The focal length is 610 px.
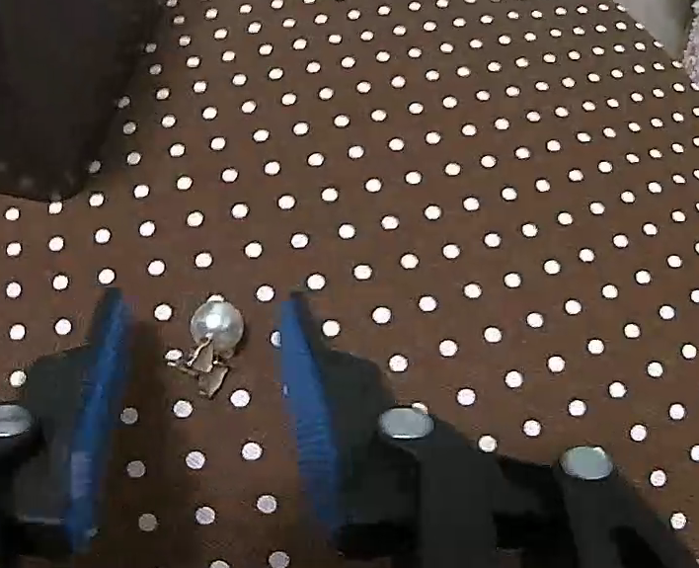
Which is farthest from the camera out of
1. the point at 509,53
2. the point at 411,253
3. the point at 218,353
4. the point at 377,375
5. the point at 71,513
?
the point at 509,53

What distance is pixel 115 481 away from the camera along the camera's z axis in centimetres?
11.5

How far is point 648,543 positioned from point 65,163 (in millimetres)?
146

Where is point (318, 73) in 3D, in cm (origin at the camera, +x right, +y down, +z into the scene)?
(-0.8, -6.3, 17.9)

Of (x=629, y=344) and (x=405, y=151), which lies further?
(x=405, y=151)

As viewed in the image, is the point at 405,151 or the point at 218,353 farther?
the point at 405,151

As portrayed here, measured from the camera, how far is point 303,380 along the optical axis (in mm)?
99

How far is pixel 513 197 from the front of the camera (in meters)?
0.164

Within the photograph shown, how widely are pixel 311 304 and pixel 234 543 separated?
0.056 metres

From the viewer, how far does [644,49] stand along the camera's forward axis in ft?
0.676

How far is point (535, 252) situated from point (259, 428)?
81 mm

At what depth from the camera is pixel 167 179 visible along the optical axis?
0.153m

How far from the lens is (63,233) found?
141 millimetres

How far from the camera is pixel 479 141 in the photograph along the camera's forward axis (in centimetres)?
17.1

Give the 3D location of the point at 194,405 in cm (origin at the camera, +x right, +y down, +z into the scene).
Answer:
(-3.2, 2.6, 12.5)

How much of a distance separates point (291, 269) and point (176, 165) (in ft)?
0.145

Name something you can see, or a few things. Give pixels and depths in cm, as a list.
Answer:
- brown polka-dot cloth (400,126): 17.1 cm
- pearl earring (215,324): 12.6 cm

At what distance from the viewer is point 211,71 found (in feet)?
0.576
